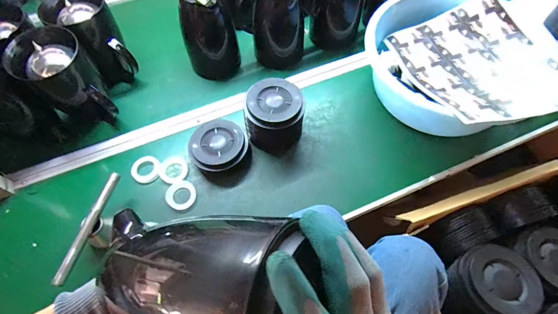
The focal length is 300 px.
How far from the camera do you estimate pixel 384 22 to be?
67.8cm

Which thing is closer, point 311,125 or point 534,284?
point 534,284

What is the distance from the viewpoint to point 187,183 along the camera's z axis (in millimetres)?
636

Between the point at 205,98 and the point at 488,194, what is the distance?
0.676 metres

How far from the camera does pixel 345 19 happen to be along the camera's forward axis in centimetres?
75.9

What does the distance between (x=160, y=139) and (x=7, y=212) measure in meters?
0.325

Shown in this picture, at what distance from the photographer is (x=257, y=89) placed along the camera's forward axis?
24.41 inches

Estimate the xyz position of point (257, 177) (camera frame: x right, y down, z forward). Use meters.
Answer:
(-0.046, 0.044, 0.642)

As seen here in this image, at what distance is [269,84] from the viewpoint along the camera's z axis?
0.628m

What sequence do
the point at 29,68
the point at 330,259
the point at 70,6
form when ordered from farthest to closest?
the point at 70,6, the point at 29,68, the point at 330,259

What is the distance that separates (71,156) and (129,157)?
0.411 feet

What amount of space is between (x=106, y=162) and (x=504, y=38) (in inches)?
35.48

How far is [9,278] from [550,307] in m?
1.001

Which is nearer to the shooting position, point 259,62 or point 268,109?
point 268,109

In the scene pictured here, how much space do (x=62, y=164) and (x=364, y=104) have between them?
2.262ft

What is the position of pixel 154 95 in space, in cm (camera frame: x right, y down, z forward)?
(-31.2, -15.4, 76.0)

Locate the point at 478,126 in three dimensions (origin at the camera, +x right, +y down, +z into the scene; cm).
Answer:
(41.0, -6.4, 62.6)

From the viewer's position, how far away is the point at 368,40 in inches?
26.62

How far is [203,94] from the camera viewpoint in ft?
2.623

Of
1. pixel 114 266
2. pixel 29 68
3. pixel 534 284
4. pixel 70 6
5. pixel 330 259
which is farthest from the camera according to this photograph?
pixel 70 6

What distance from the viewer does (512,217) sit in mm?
579

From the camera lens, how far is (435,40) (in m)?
0.695

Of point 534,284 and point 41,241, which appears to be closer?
point 534,284
